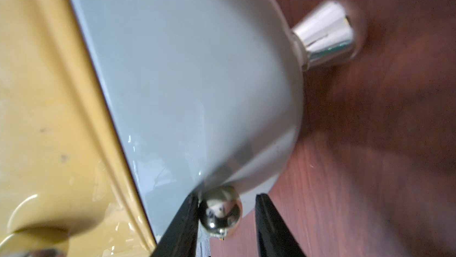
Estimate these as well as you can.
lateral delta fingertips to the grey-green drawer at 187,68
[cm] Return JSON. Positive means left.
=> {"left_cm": 1.3}
